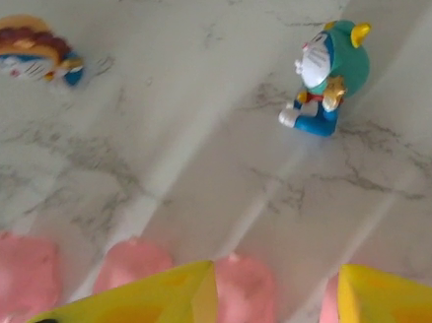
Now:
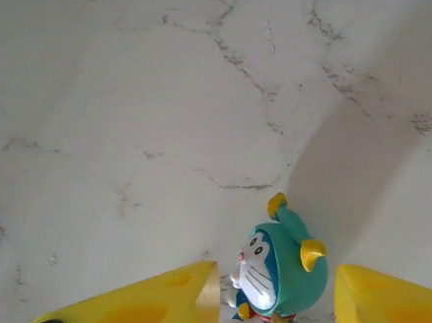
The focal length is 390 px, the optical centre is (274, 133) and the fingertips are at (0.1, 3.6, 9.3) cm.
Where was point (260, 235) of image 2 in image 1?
[320, 33]
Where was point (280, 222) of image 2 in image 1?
[335, 30]
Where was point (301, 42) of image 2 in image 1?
out of view
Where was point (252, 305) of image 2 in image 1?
[309, 89]
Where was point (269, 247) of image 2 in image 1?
[327, 35]
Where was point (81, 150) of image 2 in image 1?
[179, 0]
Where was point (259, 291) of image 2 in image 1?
[318, 65]
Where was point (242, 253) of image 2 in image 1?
[305, 44]
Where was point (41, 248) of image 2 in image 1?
[141, 73]
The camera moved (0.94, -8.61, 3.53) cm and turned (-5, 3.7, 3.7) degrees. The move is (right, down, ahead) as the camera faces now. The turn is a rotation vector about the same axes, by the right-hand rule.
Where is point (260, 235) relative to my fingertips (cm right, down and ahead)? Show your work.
In image 1: (320, 33)
Lens distortion: small
Corrected for the turn = (320, 33) rotated by (5, -3.7, -3.7) degrees = (288, -6)
Parallax in y = -6 − 235 = -241 px
Pixels from centre = -6 − 133 = -139 px
Depth = (focal length × move down − pixels from centre × move ahead) ÷ parallax = (390 × (-8.61) − (-139) × 3.53) ÷ (-241) = (-3357.9 − (-490.67)) ÷ (-241) = -2867.23 ÷ (-241) = 11.9 cm
Right of the camera = (x − centre x) × depth ÷ focal length = (260 − 274) × 11.9 ÷ 390 = -0.4 cm
Down from the camera = (y − centre y) × depth ÷ focal length = (235 − 133) × 11.9 ÷ 390 = 3.1 cm
Offset = (right, down, depth) − fingertips = (-0.4, 3.1, 11.9) − (0.1, 3.6, 9.3) = (-0.5, -0.5, 2.6) cm
Between the fingers? no
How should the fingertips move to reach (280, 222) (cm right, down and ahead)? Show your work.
In image 1: (335, 30)
Lens distortion: small
Corrected for the turn = (335, 30) rotated by (5, -3.7, -3.7) degrees = (303, -9)
Parallax in y = -9 − 222 = -231 px
Pixels from centre = -9 − 133 = -142 px
Depth = (focal length × move down − pixels from centre × move ahead) ÷ parallax = (390 × (-8.61) − (-142) × 3.53) ÷ (-231) = (-3357.9 − (-501.26)) ÷ (-231) = -2856.64 ÷ (-231) = 12.4 cm
Right of the camera = (x − centre x) × depth ÷ focal length = (280 − 274) × 12.4 ÷ 390 = 0.2 cm
Down from the camera = (y − centre y) × depth ÷ focal length = (222 − 133) × 12.4 ÷ 390 = 2.8 cm
Offset = (right, down, depth) − fingertips = (0.2, 2.8, 12.4) − (0.1, 3.6, 9.3) = (0.1, -0.8, 3.1) cm
Between the fingers? no
